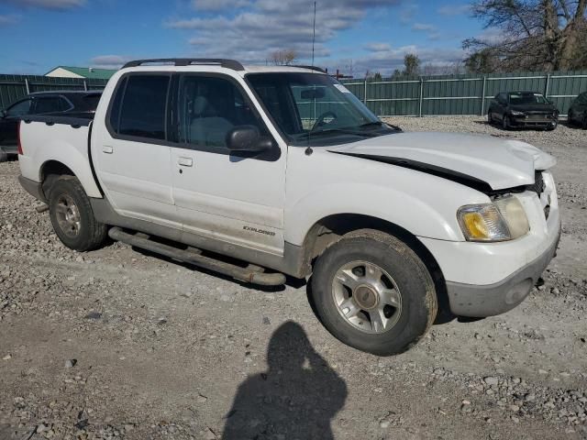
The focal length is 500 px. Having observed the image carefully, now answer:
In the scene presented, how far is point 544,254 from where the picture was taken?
341cm

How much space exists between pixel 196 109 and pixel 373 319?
7.73 ft

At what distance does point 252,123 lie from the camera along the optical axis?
157 inches

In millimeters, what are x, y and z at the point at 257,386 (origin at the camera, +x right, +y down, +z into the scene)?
(-240, 1102, 3293)

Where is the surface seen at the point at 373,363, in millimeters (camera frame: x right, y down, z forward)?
(570, 1020, 3535)

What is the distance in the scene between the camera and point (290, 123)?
13.2 feet

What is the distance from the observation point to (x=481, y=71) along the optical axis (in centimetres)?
4003

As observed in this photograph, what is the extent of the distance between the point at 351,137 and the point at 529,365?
2176 millimetres

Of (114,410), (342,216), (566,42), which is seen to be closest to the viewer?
(114,410)

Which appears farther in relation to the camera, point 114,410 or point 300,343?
point 300,343

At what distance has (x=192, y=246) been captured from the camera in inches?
185

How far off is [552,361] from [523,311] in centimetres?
77

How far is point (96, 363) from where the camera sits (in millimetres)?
3545

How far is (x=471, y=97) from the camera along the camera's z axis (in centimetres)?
2833

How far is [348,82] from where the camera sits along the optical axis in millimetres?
31734

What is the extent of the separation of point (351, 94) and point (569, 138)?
1542cm

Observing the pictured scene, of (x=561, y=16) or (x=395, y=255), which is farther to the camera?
(x=561, y=16)

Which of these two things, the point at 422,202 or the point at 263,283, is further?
the point at 263,283

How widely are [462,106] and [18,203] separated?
25.8 m

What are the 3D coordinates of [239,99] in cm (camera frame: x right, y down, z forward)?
(-45, -100, 413)

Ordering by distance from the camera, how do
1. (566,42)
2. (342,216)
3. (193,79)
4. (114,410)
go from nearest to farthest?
1. (114,410)
2. (342,216)
3. (193,79)
4. (566,42)

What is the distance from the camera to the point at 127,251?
19.3 feet

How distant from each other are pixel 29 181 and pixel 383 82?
2720cm
